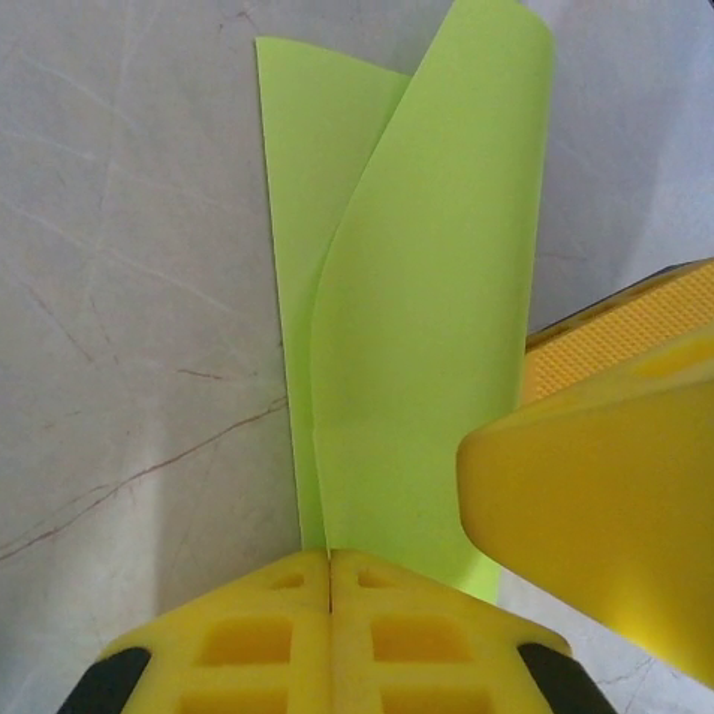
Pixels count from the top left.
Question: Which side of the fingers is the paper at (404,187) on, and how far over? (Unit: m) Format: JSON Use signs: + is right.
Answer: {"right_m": 0.014}

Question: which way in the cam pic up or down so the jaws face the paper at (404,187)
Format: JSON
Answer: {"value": "up"}

